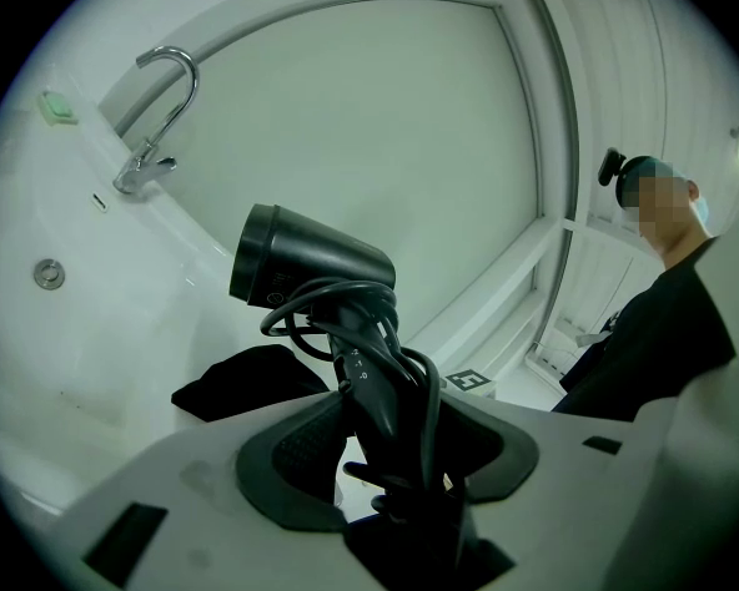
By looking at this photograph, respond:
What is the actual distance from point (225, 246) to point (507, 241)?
157.3cm

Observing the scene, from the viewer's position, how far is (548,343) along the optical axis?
7.629 ft

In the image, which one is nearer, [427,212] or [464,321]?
[427,212]

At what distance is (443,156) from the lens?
0.64m

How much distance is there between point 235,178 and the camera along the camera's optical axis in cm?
42.4

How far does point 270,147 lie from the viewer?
42.4cm

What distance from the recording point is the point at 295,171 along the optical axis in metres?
0.49

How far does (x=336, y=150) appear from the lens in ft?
1.64

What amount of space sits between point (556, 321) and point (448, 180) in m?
2.69

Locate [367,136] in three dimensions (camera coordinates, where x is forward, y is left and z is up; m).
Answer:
(0.509, 0.013, 0.519)

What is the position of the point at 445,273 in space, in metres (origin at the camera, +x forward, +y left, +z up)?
(0.990, -0.417, 0.123)

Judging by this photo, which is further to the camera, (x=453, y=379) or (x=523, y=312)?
(x=523, y=312)

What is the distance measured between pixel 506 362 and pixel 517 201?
88.63 inches

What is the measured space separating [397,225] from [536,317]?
2669 millimetres

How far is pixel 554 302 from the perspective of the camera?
175.9 cm

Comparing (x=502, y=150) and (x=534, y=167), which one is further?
(x=534, y=167)

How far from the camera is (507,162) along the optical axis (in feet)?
2.55
